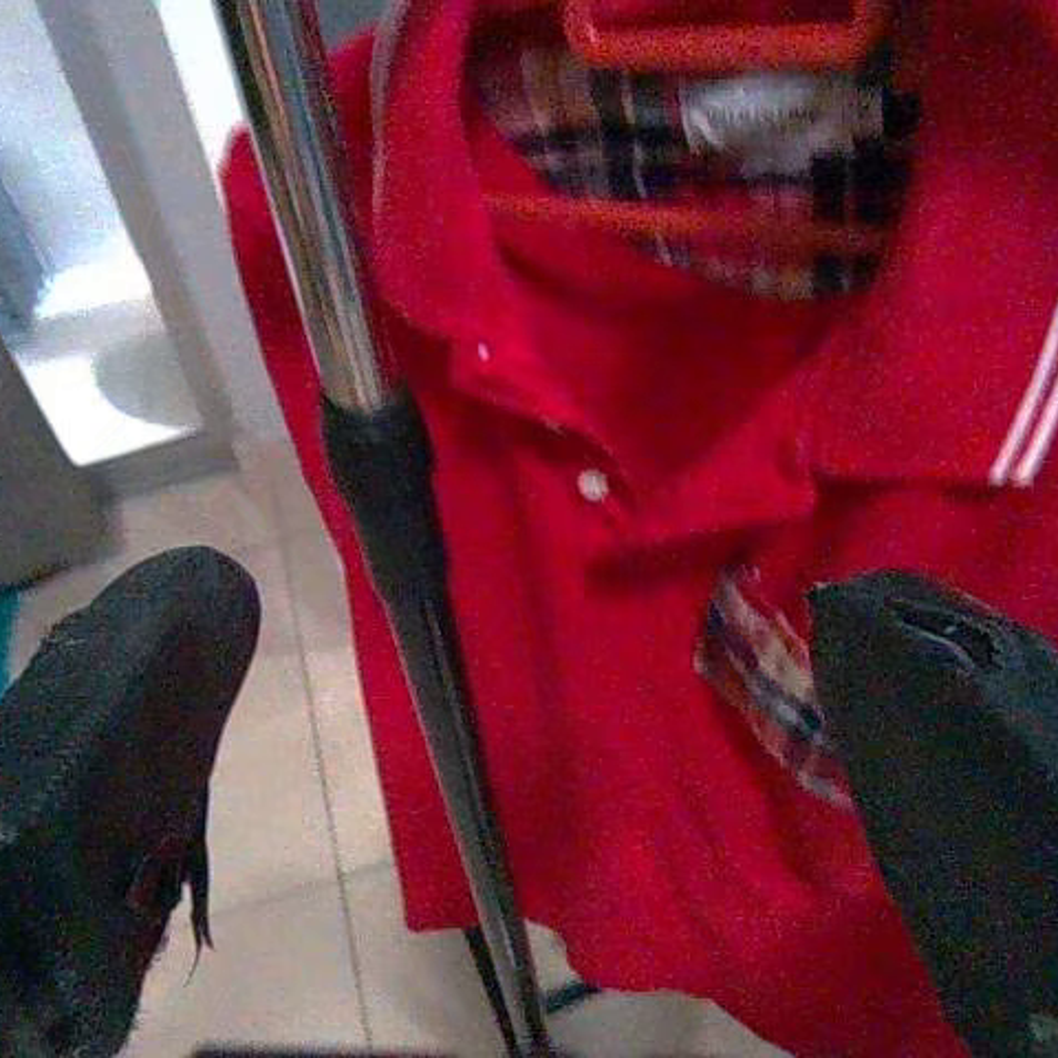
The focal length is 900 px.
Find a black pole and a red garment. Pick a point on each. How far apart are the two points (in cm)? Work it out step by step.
Black pole: at (378, 441), depth ≈ 25.4 cm
Red garment: at (646, 494), depth ≈ 33.3 cm
Offset across the image ≈ 9.4 cm
Depth offset = 33.3 - 25.4 = 7.9 cm
Distance = √(offset across the image² + depth offset²) = √(9.4² + 7.9²) = 12.3 cm
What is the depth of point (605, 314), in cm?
30.9
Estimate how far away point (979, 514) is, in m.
0.268
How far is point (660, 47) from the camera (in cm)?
24.7
